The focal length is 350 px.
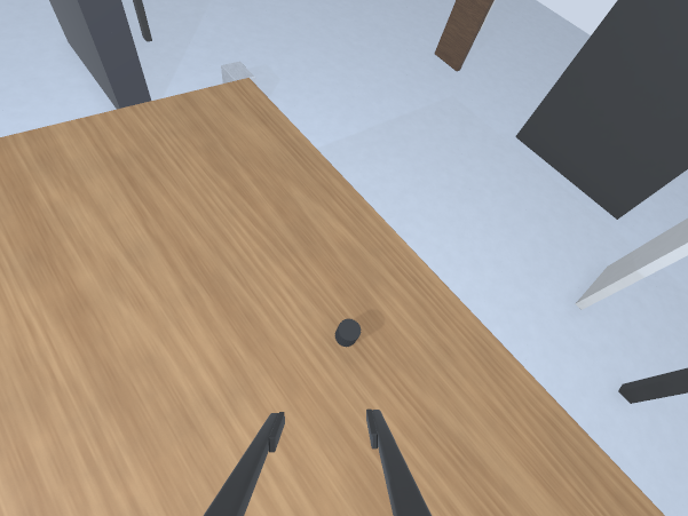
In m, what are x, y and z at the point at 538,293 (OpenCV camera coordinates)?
(0.940, 0.169, 1.654)

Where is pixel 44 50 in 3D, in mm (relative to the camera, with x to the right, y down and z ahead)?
(-1570, -1088, 1855)

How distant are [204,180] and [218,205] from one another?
0.152ft

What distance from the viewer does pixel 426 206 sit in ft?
5.943

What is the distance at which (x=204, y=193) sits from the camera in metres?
0.453

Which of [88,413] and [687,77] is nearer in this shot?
[88,413]

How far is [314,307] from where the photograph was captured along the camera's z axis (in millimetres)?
400

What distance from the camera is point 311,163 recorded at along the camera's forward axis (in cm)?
52.1

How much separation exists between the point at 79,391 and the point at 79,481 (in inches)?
2.84

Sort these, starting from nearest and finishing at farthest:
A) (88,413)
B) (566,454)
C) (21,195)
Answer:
(88,413) → (566,454) → (21,195)

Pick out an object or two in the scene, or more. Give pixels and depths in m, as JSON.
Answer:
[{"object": "cap", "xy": [347, 332], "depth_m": 0.369}]

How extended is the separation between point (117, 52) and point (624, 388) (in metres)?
2.561

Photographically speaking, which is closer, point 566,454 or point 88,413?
point 88,413

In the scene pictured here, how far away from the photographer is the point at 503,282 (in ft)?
5.409

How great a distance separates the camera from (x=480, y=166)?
207.6cm

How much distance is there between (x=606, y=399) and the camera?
142.8cm

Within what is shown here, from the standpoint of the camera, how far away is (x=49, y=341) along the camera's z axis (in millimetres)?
330

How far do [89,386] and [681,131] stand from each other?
2.435 metres
